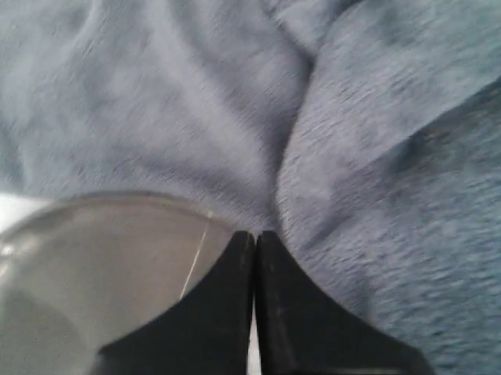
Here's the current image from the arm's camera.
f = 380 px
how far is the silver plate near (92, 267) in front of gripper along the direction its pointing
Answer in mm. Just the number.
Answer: 94
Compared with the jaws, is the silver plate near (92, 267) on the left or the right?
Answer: left
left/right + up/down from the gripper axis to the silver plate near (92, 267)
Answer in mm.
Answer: 92 to the left and 58 down
